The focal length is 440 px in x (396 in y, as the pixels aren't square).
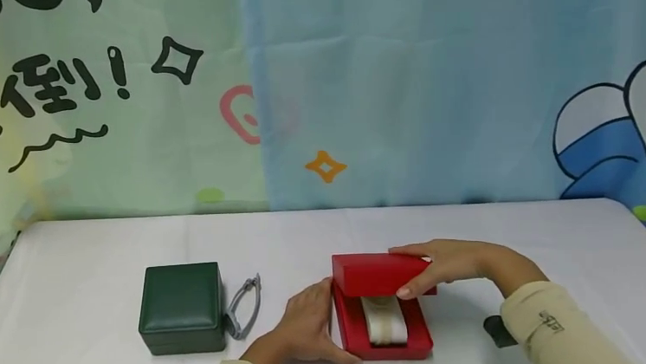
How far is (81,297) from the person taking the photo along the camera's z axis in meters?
0.616

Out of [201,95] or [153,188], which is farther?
[153,188]

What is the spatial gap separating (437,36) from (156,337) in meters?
0.522

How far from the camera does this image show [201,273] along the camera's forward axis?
59.4cm

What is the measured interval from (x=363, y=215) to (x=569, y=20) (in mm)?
404

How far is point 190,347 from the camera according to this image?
21.92 inches

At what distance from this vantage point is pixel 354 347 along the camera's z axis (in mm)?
583

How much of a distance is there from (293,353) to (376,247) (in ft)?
0.893

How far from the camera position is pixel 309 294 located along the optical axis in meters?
0.628

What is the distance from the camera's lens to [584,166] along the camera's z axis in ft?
2.638

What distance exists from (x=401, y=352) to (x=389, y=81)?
0.373m

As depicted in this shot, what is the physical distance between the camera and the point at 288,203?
77.6 centimetres

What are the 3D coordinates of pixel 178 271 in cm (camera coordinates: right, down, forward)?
(-19.8, 13.9, 59.1)

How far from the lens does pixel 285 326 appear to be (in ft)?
1.830

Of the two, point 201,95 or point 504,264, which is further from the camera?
point 201,95

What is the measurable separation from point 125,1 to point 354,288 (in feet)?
1.517

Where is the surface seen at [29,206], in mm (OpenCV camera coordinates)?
(-499, 50, 673)

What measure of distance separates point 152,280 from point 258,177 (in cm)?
25.1

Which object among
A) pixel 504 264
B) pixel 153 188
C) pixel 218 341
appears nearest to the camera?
pixel 504 264

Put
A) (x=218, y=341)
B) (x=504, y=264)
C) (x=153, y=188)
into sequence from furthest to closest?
(x=153, y=188)
(x=218, y=341)
(x=504, y=264)

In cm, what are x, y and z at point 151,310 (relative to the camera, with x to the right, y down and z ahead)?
(-21.9, 18.5, 54.6)

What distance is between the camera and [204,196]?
2.454 feet
